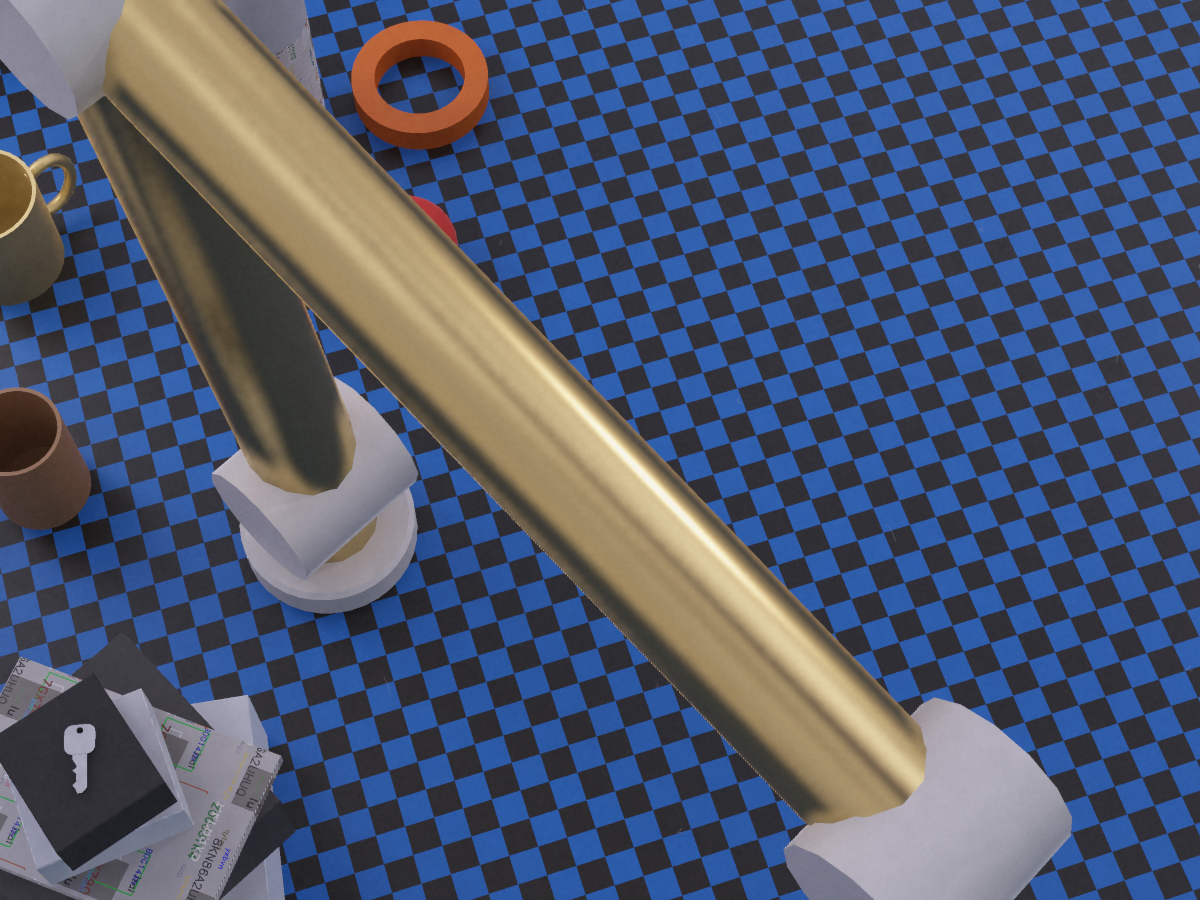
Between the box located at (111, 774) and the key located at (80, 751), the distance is 2 centimeters.
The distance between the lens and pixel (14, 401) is 150 centimeters.
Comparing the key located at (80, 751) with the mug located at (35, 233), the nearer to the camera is the key.
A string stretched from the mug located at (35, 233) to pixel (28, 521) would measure 23 centimeters.
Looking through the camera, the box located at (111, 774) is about 119 centimeters away.
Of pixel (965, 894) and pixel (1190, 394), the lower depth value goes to pixel (965, 894).
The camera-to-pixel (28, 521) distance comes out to 153 centimeters.
